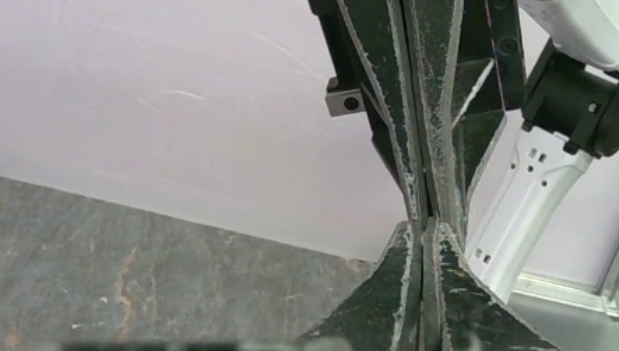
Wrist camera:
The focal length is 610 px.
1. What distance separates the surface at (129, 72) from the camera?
~88.9 centimetres
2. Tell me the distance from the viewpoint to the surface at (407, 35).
~17.8 centimetres
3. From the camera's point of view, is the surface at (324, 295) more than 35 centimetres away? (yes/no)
Yes
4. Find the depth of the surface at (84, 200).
~92.2 centimetres
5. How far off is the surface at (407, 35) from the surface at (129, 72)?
~76.7 centimetres
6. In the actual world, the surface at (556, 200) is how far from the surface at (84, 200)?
~66.8 centimetres
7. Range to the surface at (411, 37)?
~17.6 centimetres
